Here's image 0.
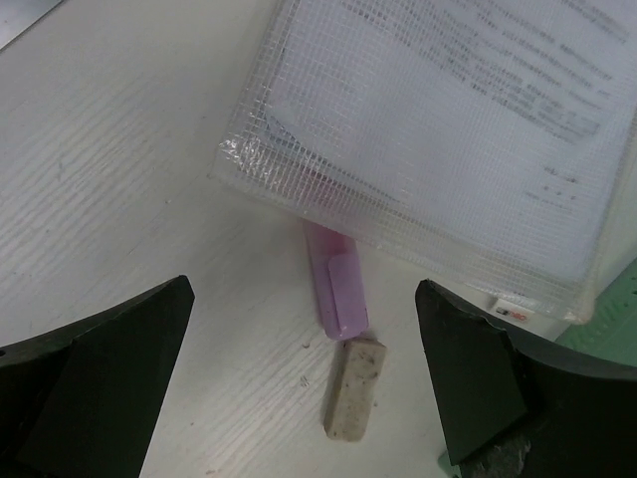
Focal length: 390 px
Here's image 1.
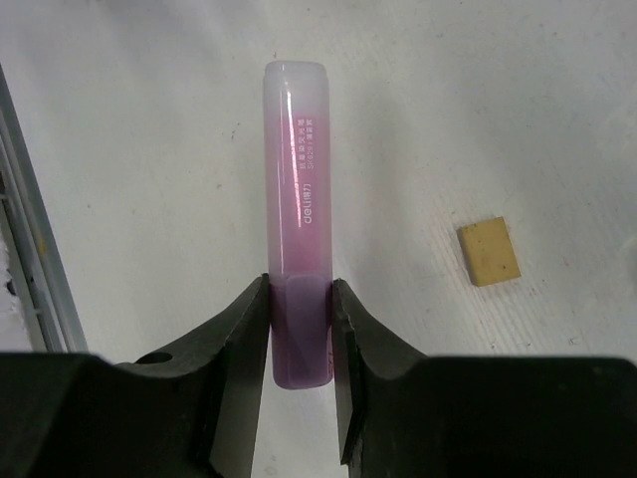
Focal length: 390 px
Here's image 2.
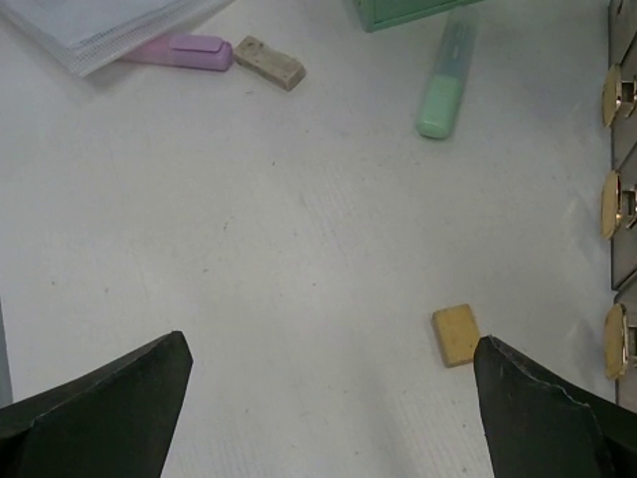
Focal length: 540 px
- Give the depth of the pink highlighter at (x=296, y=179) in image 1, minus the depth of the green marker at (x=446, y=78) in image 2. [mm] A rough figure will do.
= -237
